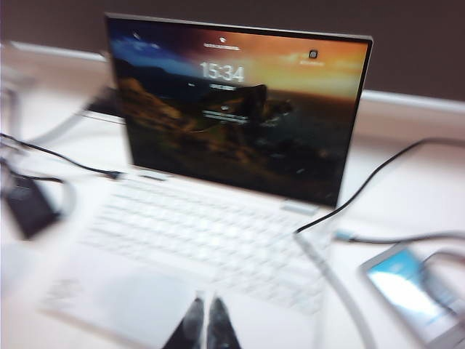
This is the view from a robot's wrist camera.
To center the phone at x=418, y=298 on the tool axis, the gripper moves 0.19 metres right and 0.20 metres down.
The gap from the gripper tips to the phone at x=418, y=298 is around 0.31 metres.
